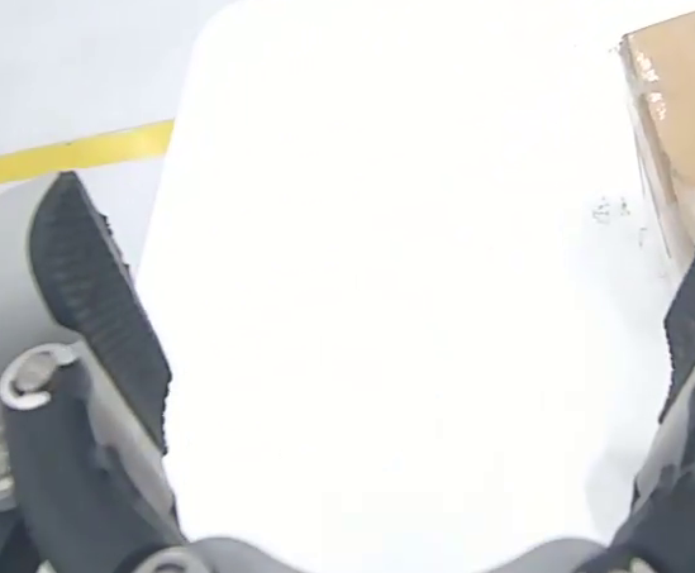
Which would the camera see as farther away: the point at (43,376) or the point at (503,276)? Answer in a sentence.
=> The point at (503,276) is further away.
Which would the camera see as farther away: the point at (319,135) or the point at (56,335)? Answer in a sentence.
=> The point at (319,135) is further away.
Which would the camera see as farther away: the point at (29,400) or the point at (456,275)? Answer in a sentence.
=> The point at (456,275) is further away.
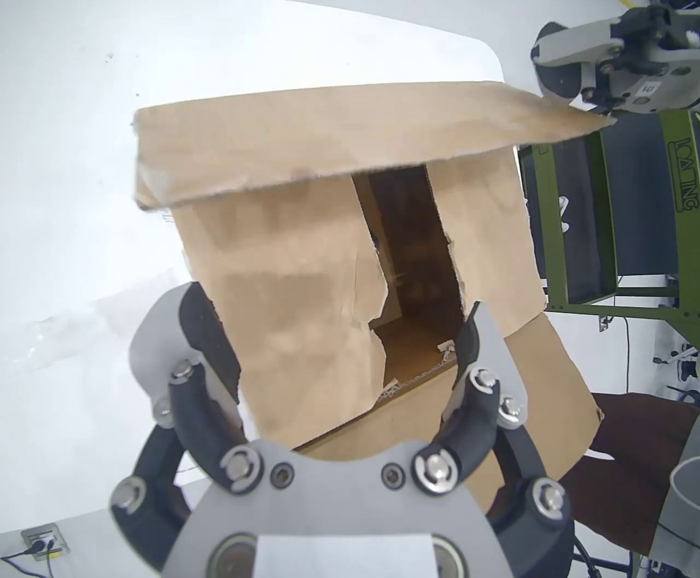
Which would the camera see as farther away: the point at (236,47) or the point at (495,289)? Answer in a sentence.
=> The point at (236,47) is further away.
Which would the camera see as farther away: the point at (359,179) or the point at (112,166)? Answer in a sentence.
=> The point at (359,179) is further away.
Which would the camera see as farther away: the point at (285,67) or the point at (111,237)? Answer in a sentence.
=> The point at (285,67) is further away.
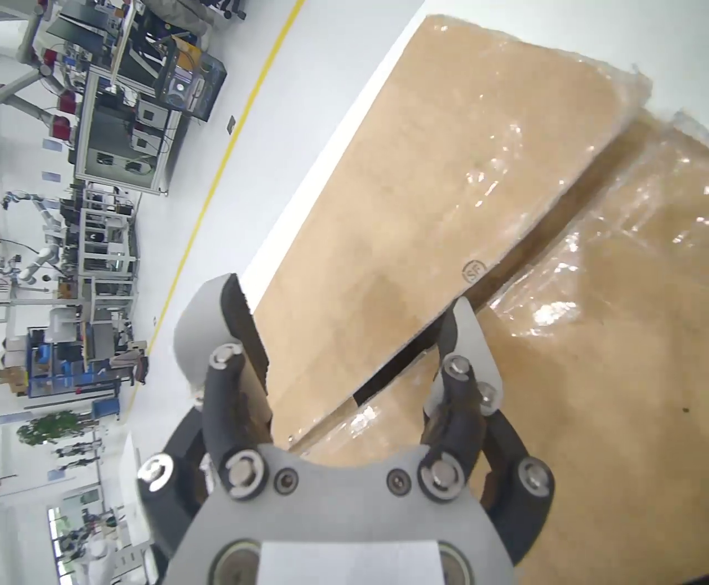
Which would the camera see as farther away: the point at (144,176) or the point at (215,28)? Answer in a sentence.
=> The point at (144,176) is further away.
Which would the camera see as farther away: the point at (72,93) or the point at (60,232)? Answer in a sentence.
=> The point at (60,232) is further away.
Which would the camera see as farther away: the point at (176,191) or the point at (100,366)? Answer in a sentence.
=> The point at (100,366) is further away.
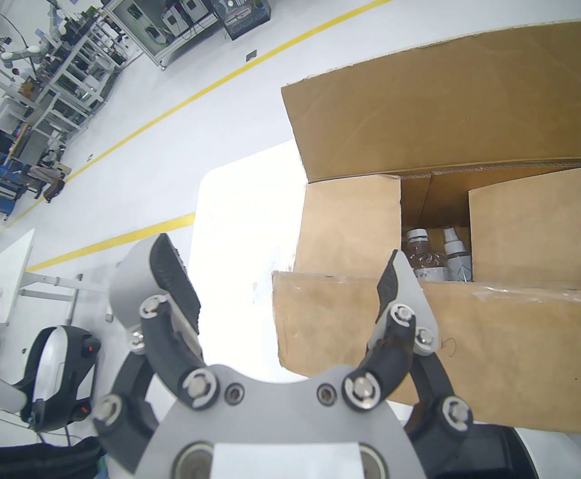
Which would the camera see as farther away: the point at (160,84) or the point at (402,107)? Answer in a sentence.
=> The point at (160,84) is further away.
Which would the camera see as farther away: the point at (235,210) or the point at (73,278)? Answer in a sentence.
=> The point at (73,278) is further away.
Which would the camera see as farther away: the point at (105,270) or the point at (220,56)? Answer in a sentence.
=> The point at (220,56) is further away.
